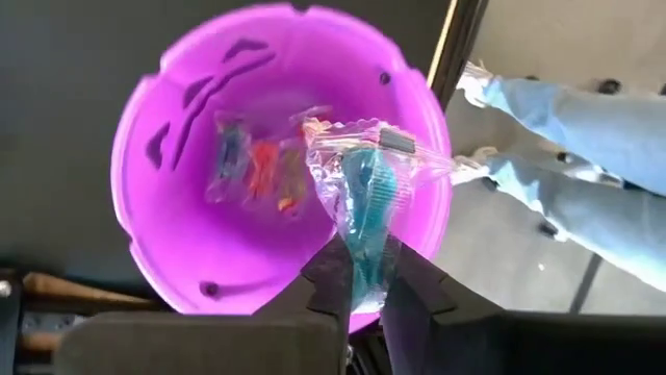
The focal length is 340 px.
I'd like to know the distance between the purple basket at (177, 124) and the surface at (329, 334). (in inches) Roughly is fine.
8
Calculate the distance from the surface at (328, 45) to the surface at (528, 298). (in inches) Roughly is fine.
66
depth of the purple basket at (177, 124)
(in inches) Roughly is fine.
8
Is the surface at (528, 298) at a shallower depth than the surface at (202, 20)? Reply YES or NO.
NO
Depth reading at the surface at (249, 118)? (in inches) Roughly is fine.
11
